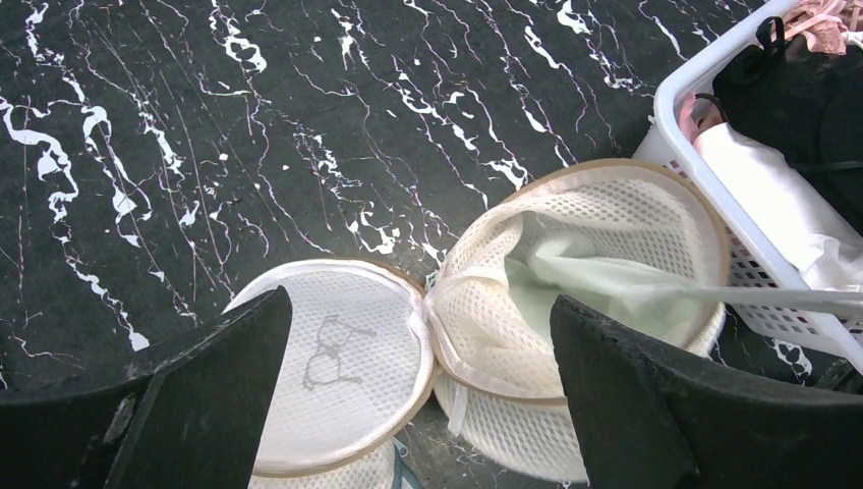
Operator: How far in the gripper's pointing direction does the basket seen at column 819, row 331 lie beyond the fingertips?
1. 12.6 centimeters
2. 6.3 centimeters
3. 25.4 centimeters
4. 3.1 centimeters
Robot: 2
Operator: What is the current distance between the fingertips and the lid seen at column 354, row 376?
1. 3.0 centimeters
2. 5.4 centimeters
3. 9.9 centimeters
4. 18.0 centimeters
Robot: 4
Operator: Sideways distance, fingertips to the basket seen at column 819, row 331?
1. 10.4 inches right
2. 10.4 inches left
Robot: 1
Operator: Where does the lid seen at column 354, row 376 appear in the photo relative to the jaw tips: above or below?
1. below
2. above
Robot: 1
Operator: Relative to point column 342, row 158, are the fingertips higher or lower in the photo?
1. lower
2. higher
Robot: 1
